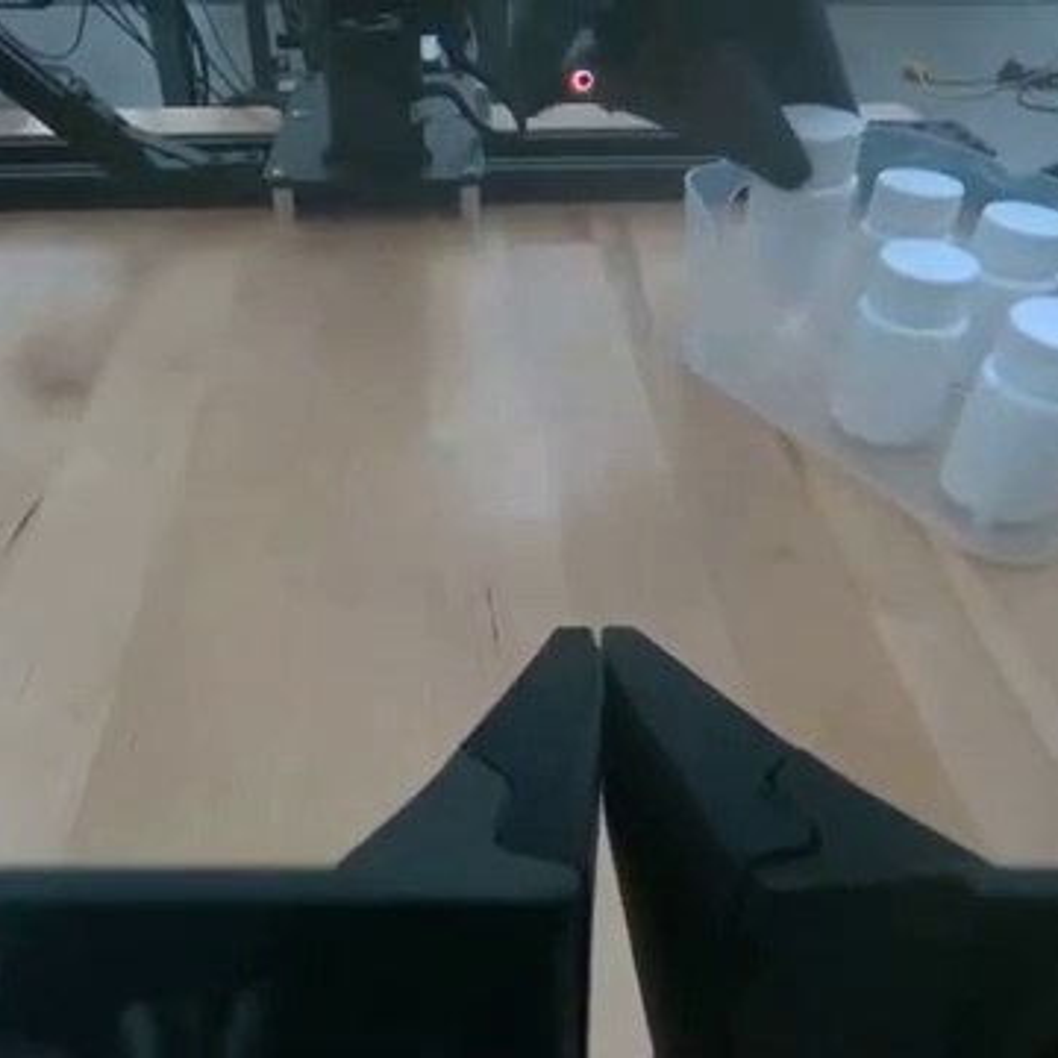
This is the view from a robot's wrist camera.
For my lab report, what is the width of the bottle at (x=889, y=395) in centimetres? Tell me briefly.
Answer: The bottle at (x=889, y=395): about 3.7 centimetres.
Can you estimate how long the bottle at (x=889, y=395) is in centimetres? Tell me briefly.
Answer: Roughly 7.5 centimetres.
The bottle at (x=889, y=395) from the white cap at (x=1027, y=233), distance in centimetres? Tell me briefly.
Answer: Best guess: 8.3 centimetres.
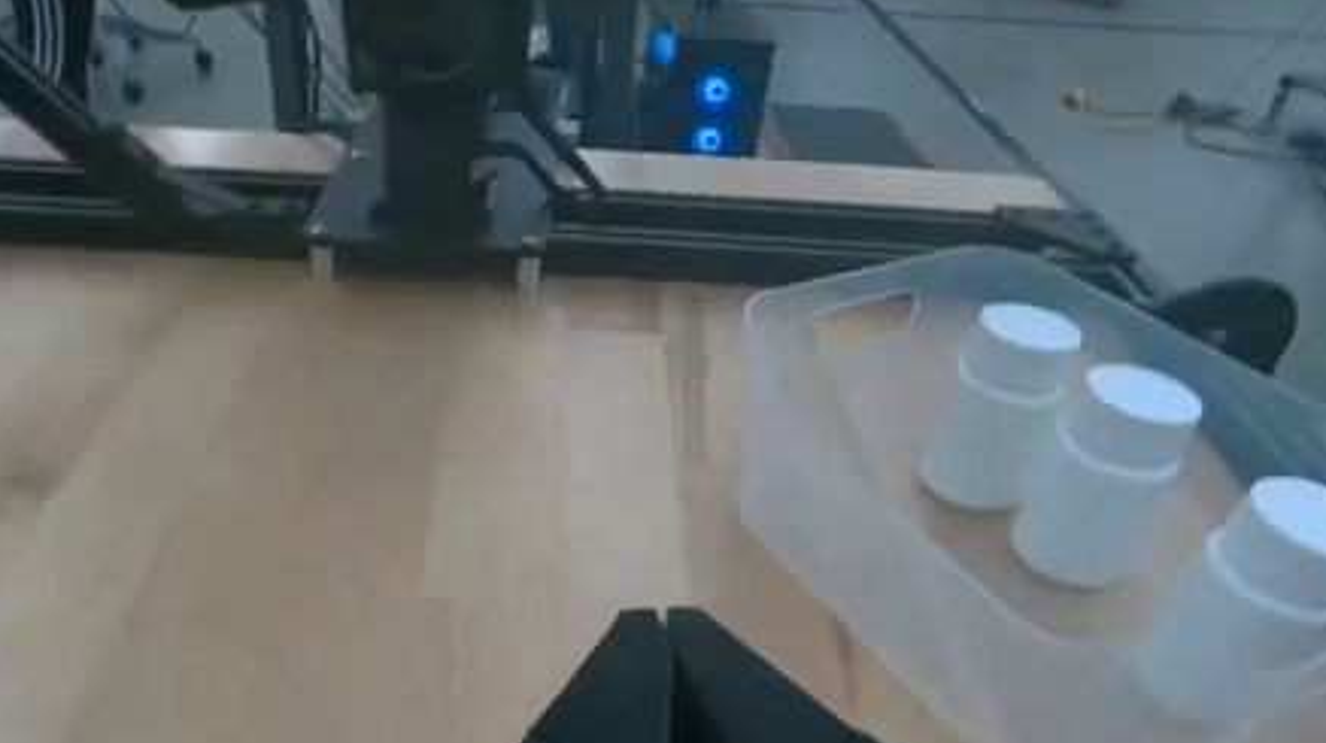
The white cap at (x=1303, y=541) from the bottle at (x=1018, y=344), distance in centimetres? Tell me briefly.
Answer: Best guess: 10.9 centimetres.
